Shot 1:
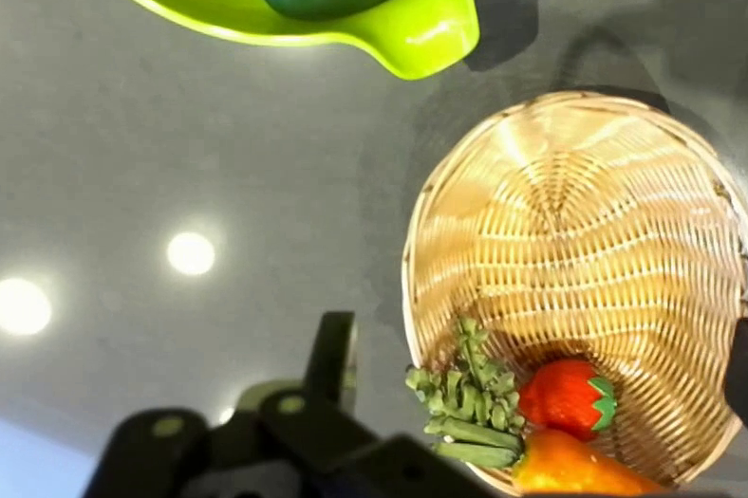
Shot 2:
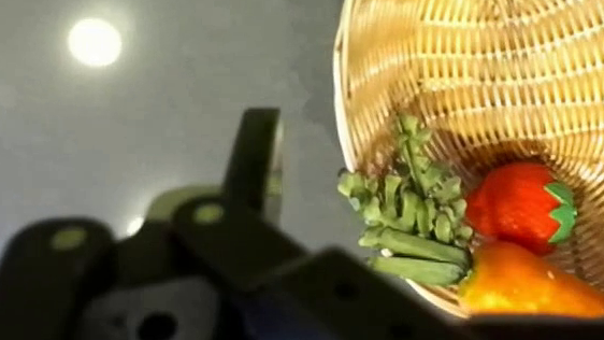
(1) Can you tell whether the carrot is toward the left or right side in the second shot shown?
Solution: Right
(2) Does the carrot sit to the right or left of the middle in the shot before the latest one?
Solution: Right
